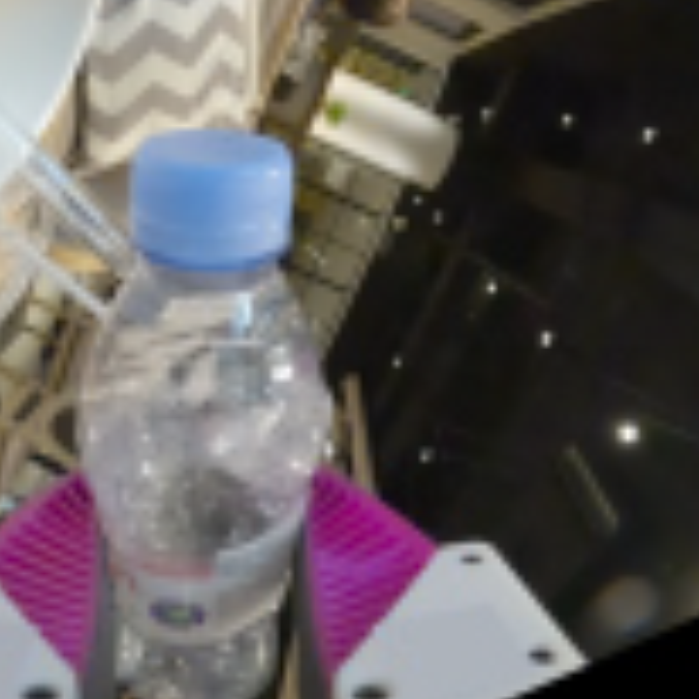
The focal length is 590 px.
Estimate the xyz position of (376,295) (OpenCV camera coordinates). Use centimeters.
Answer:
(30.2, -57.6, 644.9)

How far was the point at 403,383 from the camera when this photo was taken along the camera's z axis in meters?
5.608

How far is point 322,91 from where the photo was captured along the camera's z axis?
174.26 inches

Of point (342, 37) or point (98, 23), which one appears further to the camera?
point (342, 37)

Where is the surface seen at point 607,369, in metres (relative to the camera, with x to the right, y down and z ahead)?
(1.418, 0.168, 3.013)

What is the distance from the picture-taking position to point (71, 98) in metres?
0.939

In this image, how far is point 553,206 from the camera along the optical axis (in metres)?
3.936

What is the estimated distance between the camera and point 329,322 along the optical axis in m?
6.933

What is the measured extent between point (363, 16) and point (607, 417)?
235.0 centimetres

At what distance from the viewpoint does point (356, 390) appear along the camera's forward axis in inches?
263.56

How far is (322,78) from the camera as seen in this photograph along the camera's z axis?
14.384 feet

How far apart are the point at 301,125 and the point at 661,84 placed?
2.881m

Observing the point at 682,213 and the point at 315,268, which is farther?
the point at 315,268

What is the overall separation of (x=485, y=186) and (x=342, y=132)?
137.2cm

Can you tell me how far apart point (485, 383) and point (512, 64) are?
9.772 ft

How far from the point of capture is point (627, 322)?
9.625 ft

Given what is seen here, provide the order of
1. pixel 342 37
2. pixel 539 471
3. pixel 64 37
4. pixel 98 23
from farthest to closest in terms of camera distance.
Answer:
pixel 342 37 → pixel 539 471 → pixel 98 23 → pixel 64 37
